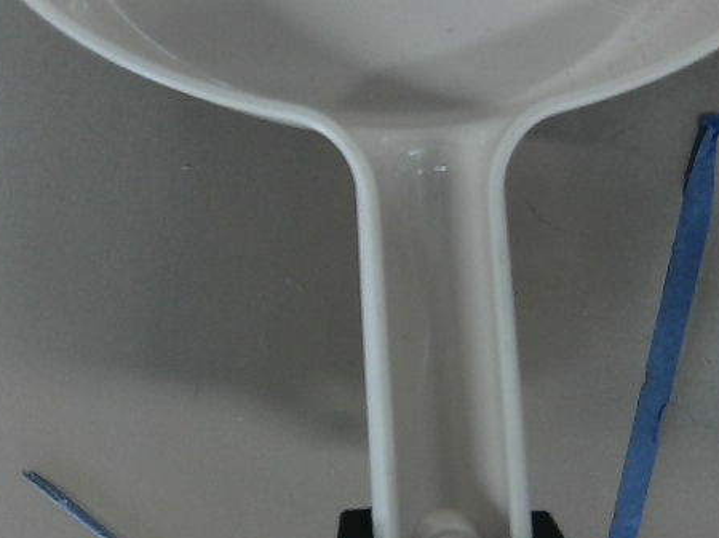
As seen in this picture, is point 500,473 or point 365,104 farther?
point 365,104

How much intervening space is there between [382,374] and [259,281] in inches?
4.20

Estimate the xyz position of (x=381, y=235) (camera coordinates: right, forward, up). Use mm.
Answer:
(4, 153, 7)

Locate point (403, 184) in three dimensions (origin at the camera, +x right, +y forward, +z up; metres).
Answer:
(0.009, 0.158, 0.018)

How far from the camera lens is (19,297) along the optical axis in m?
0.248

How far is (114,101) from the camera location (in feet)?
0.784

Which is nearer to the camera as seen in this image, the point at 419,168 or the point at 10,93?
the point at 419,168

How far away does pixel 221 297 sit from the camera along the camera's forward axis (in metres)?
0.245

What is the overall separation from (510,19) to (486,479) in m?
0.132

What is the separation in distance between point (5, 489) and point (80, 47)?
0.493 feet

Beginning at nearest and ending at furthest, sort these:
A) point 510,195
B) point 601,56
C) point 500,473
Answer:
point 500,473 → point 601,56 → point 510,195

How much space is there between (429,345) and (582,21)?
0.110 metres

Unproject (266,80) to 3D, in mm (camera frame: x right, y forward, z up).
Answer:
(-25, 203, 51)

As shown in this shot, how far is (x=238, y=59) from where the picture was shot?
20.4cm

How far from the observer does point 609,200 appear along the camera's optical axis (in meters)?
0.235

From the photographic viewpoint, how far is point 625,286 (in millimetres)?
238

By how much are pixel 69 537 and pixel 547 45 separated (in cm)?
22.4

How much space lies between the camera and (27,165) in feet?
0.795

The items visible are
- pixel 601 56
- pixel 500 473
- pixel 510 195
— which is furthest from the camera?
pixel 510 195

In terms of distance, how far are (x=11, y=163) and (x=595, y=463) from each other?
0.215 metres

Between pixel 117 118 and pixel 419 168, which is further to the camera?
pixel 117 118

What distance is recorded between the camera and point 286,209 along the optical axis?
0.240 metres

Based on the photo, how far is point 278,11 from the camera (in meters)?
0.213
